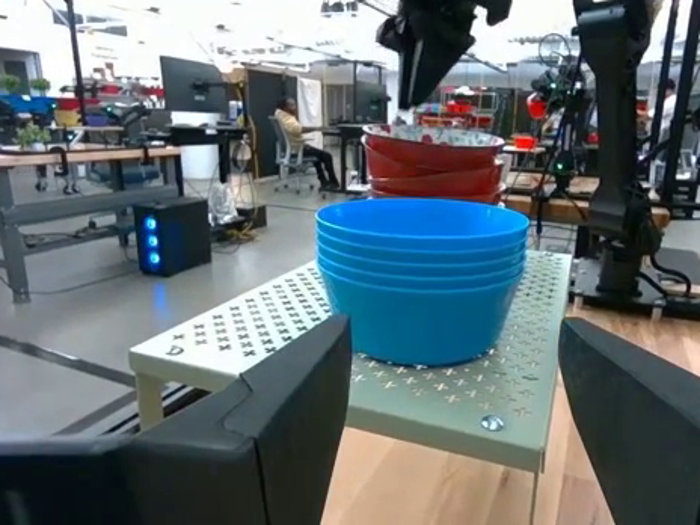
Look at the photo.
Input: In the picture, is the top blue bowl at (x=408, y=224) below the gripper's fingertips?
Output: No.
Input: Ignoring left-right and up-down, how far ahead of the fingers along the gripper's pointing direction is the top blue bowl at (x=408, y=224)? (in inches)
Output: 8.4 inches.
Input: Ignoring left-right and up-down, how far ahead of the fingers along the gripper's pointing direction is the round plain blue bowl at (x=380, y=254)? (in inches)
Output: 4.5 inches.
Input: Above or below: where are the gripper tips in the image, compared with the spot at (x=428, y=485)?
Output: Above.
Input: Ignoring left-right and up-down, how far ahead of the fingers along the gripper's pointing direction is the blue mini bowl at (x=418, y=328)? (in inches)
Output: 4.8 inches.
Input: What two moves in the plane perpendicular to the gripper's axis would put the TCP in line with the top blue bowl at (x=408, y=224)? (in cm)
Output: 1.9 centimeters left / 3.4 centimeters down.
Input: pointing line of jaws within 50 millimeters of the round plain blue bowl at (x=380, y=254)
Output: Yes.
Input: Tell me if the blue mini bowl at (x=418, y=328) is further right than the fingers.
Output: No.
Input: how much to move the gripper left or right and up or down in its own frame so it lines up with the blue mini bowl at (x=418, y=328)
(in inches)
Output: 0.4 inches left / 2.4 inches down.
